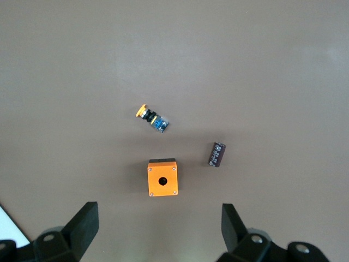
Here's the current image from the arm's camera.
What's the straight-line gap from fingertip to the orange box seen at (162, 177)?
approximately 36.8 centimeters
